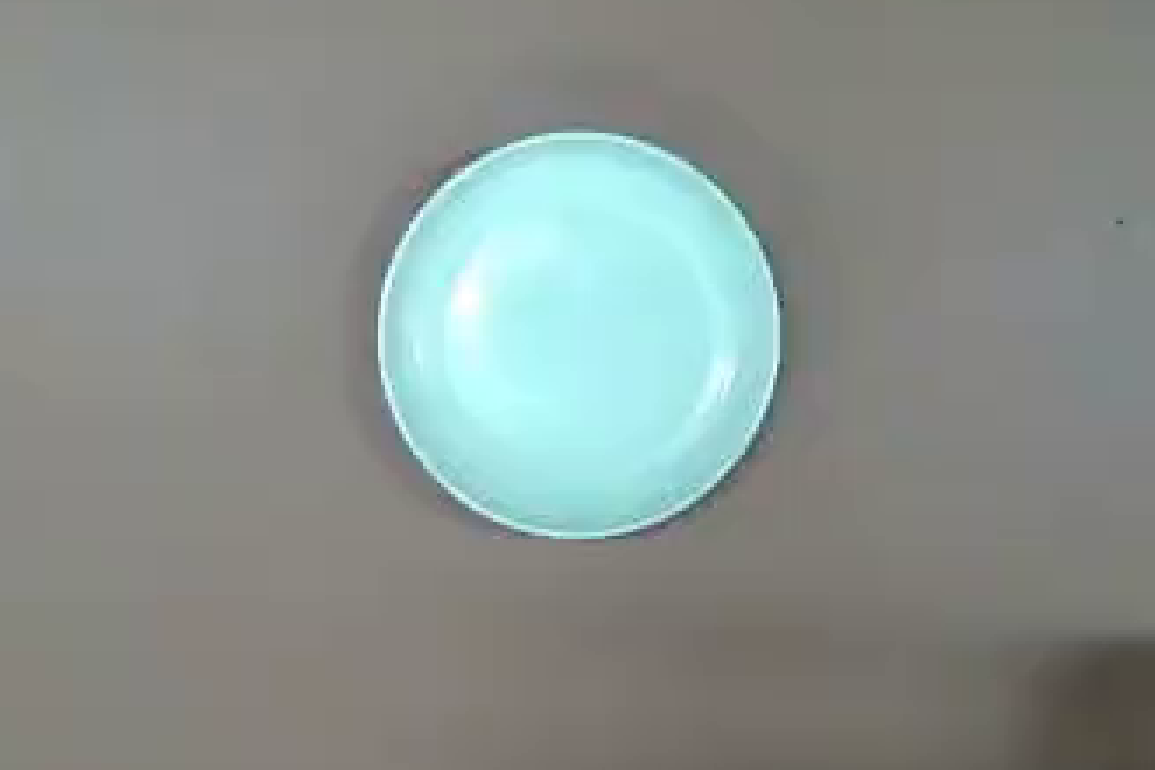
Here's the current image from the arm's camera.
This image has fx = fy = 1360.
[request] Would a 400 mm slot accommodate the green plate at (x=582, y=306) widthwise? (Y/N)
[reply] Y.
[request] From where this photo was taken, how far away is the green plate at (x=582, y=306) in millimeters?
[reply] 682 mm.
